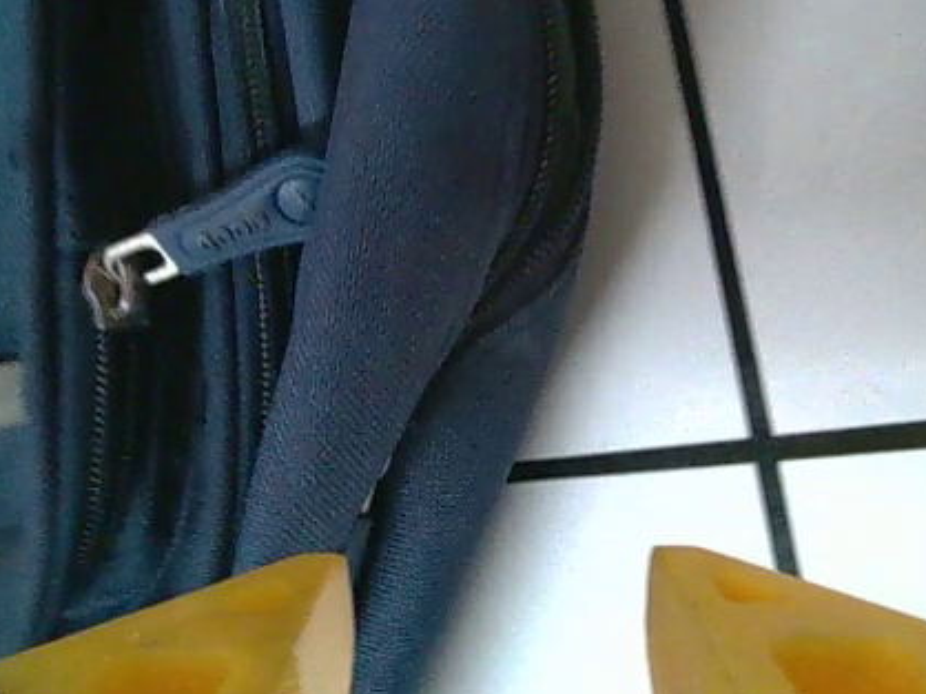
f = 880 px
What three-part shift, in the hand's frame, reaches the backpack at pixel (182, 131)? Give it in inches. No need to be exact.
Answer:
left: 2 in, then up: 1 in, then forward: 3 in
